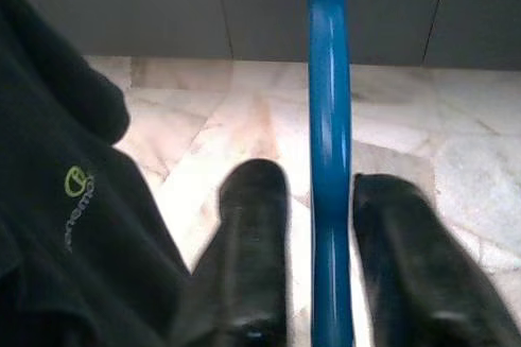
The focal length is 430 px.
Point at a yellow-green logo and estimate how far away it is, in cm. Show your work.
Location: (76, 177)
Endpoints: (76, 166), (76, 196)
Size in pixels = 196 - 166 = 30 px
Real size ≈ 2.1 cm
Distance = focal length · real size / size in pixels = 430 · 2.1 / 30 = 30.1 cm
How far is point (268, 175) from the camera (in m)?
0.100
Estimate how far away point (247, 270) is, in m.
0.062
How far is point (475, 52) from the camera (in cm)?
80.9
